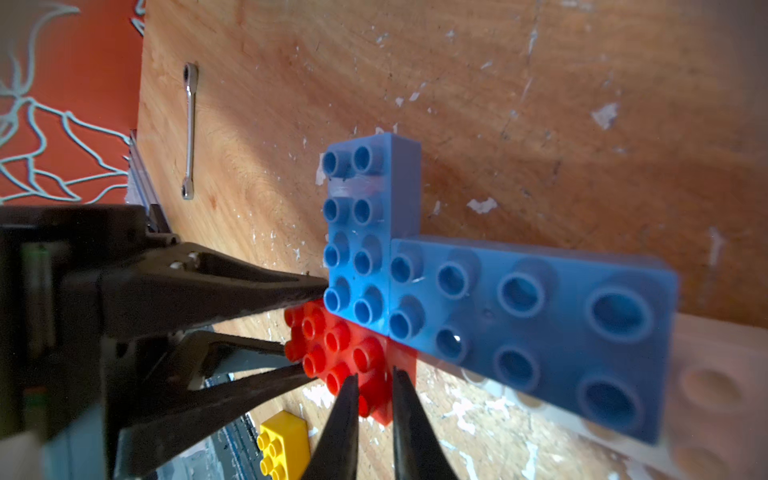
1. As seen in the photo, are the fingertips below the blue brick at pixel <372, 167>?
Yes.
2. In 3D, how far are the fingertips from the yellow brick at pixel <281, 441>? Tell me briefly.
About 13.9 cm straight-line.
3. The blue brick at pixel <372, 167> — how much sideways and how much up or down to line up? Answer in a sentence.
Shift it 0.2 cm left and 6.7 cm up.
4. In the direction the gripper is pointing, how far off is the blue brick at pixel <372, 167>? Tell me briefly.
Around 2.5 cm forward.
